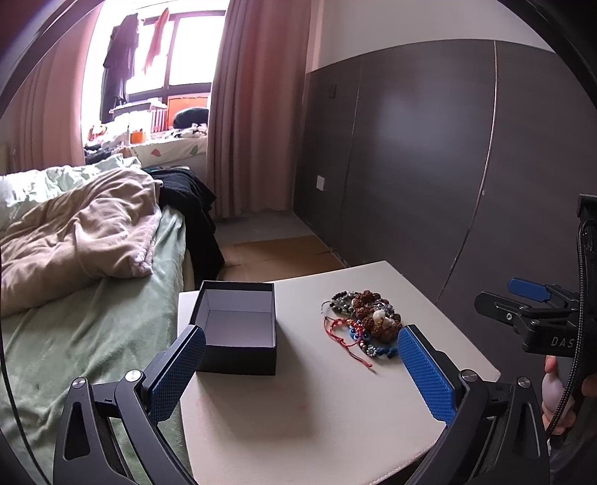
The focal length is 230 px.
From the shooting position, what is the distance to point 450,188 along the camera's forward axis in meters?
0.62

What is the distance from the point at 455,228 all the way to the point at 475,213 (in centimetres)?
9.6

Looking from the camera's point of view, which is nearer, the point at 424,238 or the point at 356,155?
the point at 424,238

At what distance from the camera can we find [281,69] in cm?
118.8

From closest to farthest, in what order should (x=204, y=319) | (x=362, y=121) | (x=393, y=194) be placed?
(x=204, y=319) < (x=393, y=194) < (x=362, y=121)

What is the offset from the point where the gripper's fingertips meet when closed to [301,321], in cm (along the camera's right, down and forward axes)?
(0.2, 5.9, 21.3)

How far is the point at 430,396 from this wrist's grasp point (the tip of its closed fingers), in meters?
0.08

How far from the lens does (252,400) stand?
8.79 inches

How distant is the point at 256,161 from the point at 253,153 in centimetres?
6.6

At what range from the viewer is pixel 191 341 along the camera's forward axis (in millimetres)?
90

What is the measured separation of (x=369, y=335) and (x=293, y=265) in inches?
37.96

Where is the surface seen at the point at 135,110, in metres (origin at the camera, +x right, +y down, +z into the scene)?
(-1.228, -1.113, 1.106)

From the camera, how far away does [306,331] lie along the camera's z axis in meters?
0.33

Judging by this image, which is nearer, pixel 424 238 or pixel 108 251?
pixel 108 251

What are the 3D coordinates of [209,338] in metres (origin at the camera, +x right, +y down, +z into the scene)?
(-0.127, 0.110, 0.289)

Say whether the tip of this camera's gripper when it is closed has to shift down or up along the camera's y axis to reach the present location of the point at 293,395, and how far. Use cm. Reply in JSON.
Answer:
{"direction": "down", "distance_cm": 12.4}

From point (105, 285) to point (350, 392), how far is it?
0.46 meters

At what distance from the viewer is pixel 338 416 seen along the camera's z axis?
0.21 metres

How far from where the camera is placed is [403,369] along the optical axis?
272 mm

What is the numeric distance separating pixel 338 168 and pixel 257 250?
676mm

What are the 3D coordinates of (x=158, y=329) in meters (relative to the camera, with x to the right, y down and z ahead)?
(-0.214, 0.106, 0.289)

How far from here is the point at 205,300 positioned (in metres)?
0.31

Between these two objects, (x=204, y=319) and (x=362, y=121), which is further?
(x=362, y=121)

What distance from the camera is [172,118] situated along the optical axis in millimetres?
1718

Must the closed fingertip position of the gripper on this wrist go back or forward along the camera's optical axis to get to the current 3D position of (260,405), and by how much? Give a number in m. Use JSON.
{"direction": "forward", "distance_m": 0.089}

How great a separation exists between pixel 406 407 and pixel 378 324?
128 mm

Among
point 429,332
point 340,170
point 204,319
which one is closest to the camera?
point 204,319
